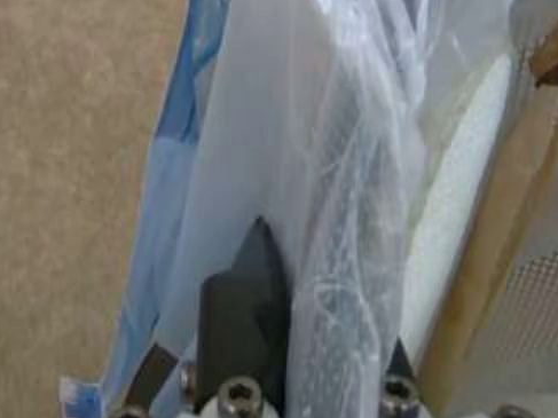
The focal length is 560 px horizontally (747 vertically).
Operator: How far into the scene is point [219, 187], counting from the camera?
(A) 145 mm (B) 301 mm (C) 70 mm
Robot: (A) 145 mm
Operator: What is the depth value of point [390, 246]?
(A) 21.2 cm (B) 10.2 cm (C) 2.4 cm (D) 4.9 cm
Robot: (B) 10.2 cm
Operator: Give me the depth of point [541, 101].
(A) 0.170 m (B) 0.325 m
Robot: (A) 0.170 m
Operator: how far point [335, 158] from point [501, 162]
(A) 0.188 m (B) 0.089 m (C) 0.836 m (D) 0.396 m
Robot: (B) 0.089 m
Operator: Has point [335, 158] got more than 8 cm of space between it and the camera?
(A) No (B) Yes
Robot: (B) Yes
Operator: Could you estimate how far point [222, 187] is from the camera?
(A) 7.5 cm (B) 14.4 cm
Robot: (B) 14.4 cm
